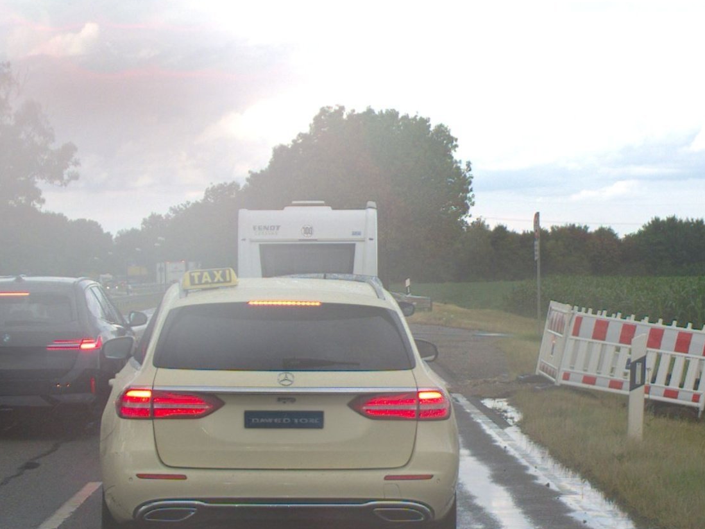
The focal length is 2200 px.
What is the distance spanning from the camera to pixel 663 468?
1558cm

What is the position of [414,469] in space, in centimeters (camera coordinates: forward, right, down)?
(1048, 29, 97)

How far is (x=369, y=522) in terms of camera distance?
10.3m

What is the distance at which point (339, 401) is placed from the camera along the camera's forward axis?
10455 millimetres

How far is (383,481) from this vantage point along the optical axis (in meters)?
10.4

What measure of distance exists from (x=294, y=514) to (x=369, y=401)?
652 mm

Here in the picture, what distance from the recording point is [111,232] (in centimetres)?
1937

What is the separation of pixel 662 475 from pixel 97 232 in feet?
20.8

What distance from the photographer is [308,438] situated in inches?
409

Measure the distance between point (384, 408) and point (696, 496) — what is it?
382cm

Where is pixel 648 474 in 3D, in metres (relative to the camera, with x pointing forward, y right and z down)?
(15.18, 2.04, 1.44)

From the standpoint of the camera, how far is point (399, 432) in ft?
34.3

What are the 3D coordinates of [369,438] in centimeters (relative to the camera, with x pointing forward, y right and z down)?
(1044, 8, 82)

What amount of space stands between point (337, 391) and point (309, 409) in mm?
160

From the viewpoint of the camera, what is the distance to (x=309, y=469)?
10.4 meters

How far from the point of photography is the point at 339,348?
10.5m

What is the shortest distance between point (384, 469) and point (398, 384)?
1.34 ft

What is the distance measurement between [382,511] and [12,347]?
367 inches
